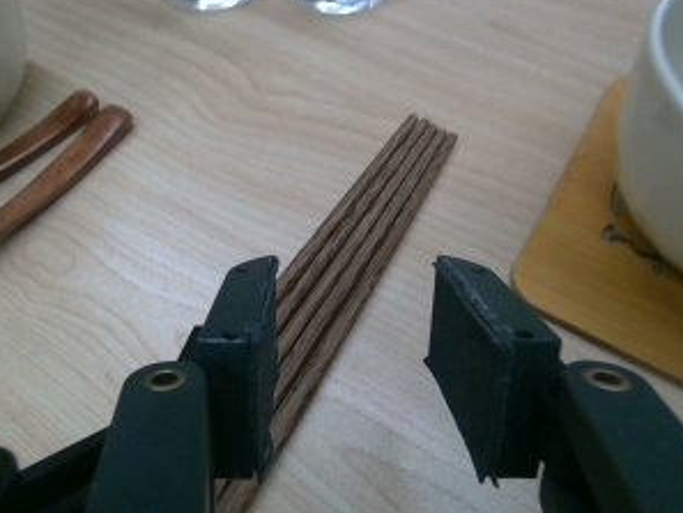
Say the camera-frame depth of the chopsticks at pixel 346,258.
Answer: 18.2 centimeters.
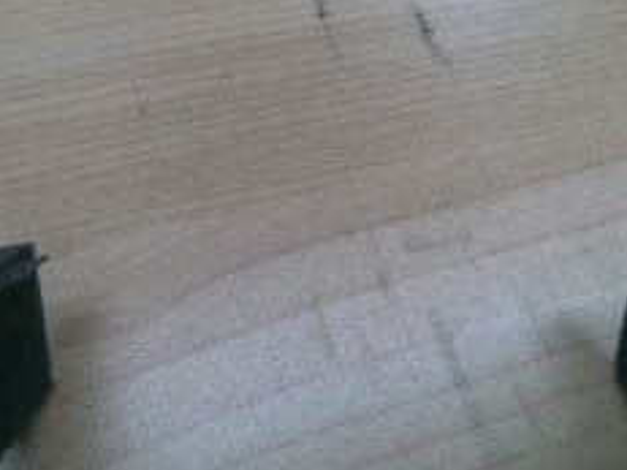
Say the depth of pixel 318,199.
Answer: 11.3 centimeters.
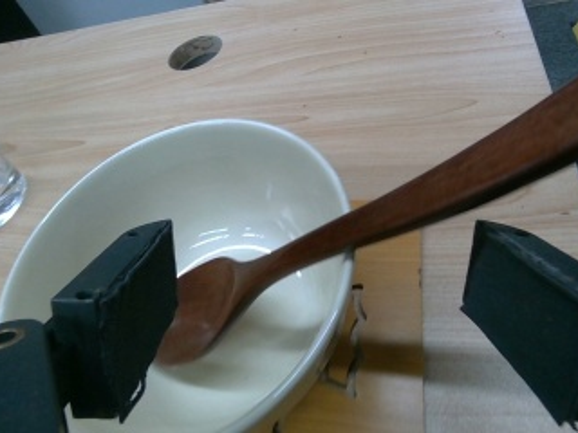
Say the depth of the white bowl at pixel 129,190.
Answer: 16.6 centimeters.
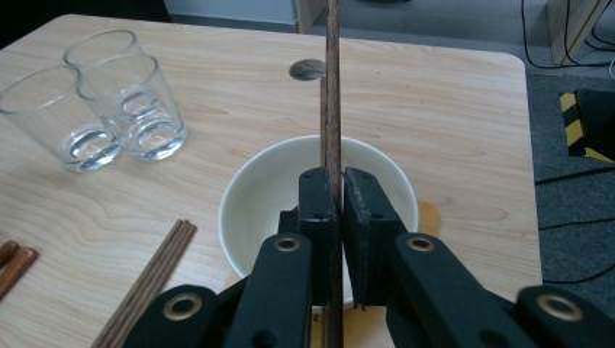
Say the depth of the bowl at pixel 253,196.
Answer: 22.4 centimeters.
